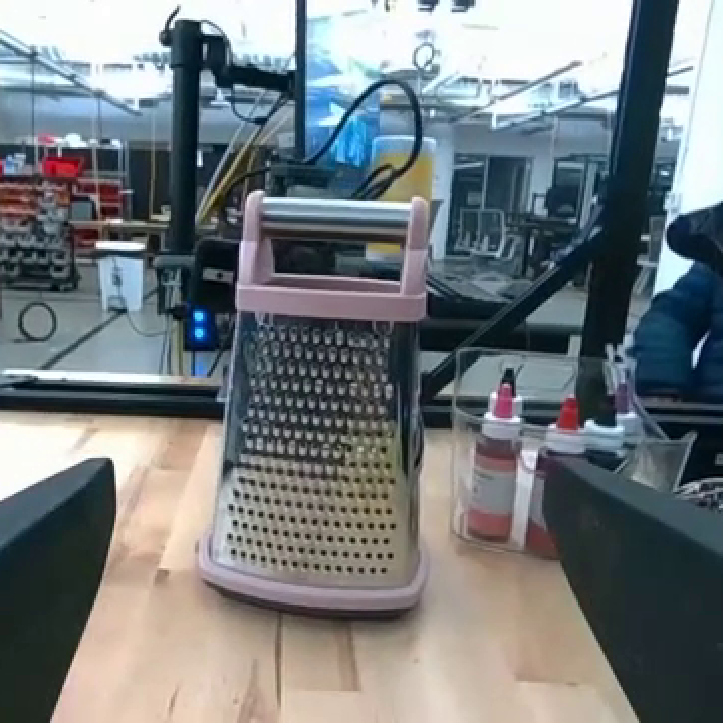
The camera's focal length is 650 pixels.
### Where does the red cap seen at x=567, y=420 sit laterally compared with the fingertips? Roughly is fine.
Right: 0.20 m.

### What forward advance puts the fingertips level with the red cap seen at x=567, y=420? Roughly is fine.
0.34 m.

### How far to the side of the end effector does the bottle seen at x=497, y=458 lie? Roughly is fine.
Right: 0.15 m.

### Estimate how much forward motion is left before the fingertips come level with the bottle seen at x=497, y=458. Roughly is fine.
0.34 m.

